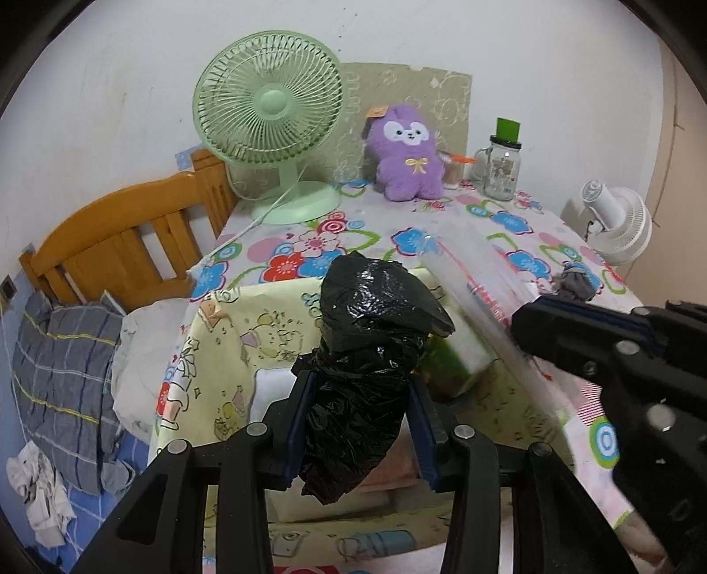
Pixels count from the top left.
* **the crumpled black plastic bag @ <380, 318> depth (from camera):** 10.1 cm.
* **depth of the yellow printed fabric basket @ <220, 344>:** 17.3 cm.
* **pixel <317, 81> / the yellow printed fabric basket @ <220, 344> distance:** 34.5 cm.
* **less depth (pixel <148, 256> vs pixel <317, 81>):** Pixel <317, 81>.
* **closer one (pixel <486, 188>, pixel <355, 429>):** Pixel <355, 429>.
